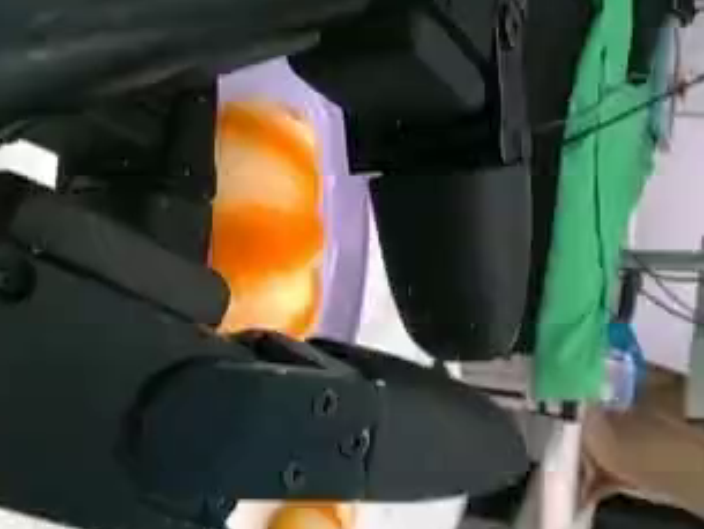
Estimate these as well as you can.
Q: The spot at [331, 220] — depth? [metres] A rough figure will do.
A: 0.47 m
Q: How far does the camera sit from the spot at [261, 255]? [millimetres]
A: 326 mm
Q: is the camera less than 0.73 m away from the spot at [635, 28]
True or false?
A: false
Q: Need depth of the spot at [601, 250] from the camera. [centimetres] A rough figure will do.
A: 98 cm
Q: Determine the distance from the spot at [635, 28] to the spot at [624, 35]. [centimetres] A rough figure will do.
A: 11 cm
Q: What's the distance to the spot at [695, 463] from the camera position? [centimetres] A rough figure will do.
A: 131 cm
